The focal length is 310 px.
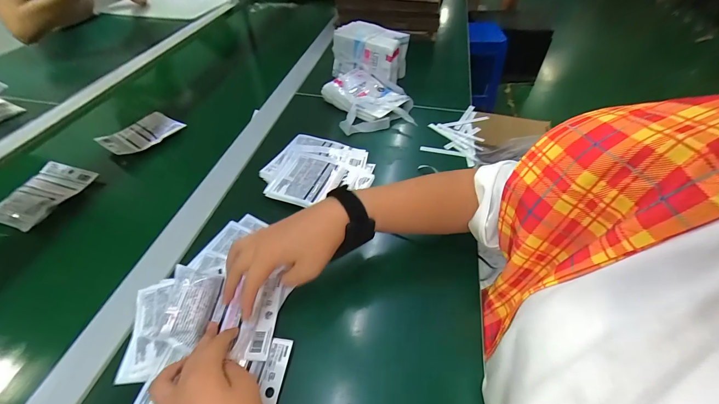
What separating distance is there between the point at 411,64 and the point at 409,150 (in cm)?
57.1

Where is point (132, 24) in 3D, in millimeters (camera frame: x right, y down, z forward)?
(-810, -632, 1096)

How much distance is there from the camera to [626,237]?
20.4cm

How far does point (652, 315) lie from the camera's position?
175 mm

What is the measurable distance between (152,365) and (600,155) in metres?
0.464

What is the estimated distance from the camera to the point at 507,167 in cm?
36.5

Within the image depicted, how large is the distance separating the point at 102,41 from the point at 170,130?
806 millimetres

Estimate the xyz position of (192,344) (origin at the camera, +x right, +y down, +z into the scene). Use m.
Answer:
(-0.178, 0.151, 0.327)

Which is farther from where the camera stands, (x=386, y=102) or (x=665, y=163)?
(x=386, y=102)

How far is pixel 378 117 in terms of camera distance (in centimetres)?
61.8

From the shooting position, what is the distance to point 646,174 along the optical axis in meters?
0.204

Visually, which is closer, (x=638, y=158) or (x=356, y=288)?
(x=638, y=158)

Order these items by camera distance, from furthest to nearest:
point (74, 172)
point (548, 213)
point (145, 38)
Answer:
1. point (145, 38)
2. point (74, 172)
3. point (548, 213)

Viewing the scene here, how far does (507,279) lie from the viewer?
320 millimetres

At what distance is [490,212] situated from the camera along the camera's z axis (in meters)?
0.346

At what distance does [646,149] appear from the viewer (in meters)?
0.205

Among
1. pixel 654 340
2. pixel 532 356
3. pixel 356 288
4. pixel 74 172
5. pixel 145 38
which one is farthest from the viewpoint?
pixel 145 38

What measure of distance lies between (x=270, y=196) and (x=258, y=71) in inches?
47.22

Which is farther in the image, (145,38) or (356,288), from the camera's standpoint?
(145,38)

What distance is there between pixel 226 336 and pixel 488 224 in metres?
0.308

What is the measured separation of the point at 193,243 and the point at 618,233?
0.486 m

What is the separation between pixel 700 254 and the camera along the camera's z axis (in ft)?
0.549

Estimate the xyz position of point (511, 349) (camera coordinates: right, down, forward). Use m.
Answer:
(0.130, 0.126, 0.262)
